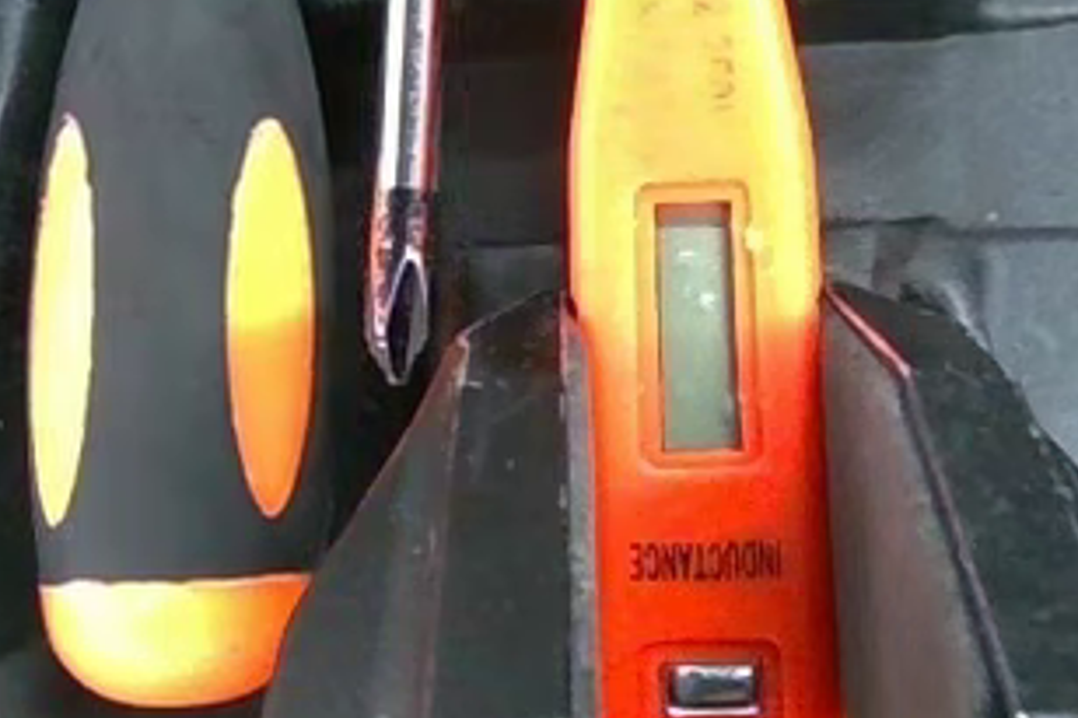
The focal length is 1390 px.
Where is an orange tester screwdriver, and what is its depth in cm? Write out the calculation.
Position in the image: (691, 366)
Endpoints: (573, 243), (818, 228)
Size in the image = sqrt((818 - 573)^2 + (243 - 228)^2) = 245 px
True size ≈ 1.6 cm
Distance from the camera = focal length * true size / size in the image = 1390 * 1.6 / 245 = 9.1 cm
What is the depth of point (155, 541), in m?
0.099
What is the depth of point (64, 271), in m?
0.104
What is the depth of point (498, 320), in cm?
9.4
